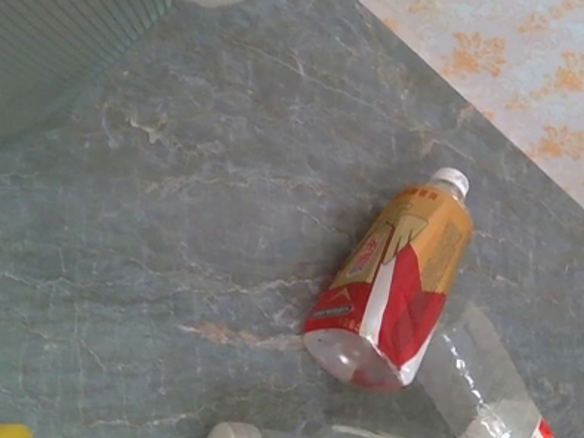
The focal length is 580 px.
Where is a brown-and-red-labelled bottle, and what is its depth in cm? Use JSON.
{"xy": [370, 324], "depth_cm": 34.0}
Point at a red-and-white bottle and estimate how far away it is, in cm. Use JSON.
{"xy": [475, 385], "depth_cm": 40.2}
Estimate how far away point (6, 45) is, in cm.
18.0
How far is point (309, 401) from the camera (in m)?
0.380
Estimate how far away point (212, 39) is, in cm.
38.9
